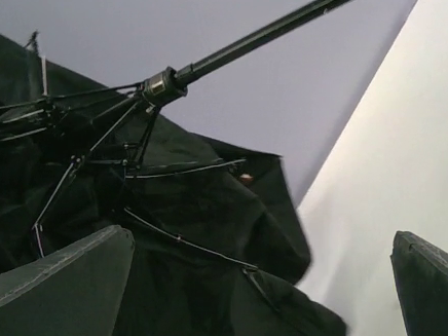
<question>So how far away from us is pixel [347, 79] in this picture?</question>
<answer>31.0 in</answer>
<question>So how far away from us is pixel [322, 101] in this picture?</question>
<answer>30.3 in</answer>
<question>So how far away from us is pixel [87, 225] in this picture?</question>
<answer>15.1 in</answer>
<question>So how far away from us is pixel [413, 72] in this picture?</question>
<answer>29.1 in</answer>
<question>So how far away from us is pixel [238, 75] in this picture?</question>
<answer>26.6 in</answer>
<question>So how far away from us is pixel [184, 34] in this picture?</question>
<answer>24.4 in</answer>
